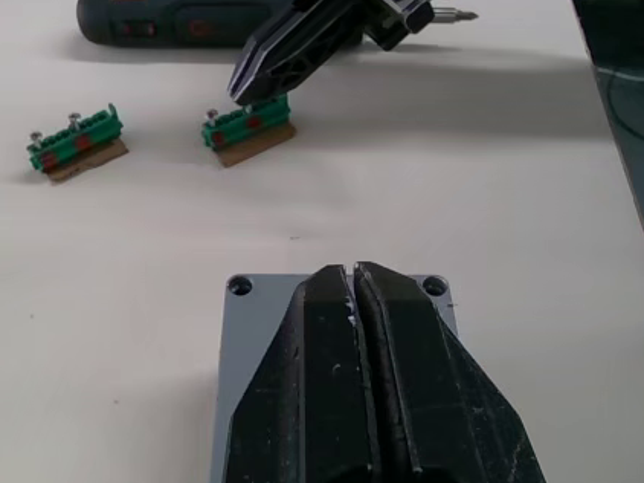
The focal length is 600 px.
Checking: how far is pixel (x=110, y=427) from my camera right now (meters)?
0.222 meters, roughly.
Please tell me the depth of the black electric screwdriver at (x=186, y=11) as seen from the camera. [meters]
Roughly 0.342 meters from the viewpoint.
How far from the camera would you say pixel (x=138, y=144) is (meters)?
It's roughly 0.316 meters from the lens.
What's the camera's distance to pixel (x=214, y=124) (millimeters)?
Somewhere near 301 millimeters.
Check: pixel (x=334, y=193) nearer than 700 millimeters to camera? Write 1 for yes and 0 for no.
1
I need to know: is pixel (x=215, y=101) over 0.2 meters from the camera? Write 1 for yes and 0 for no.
1
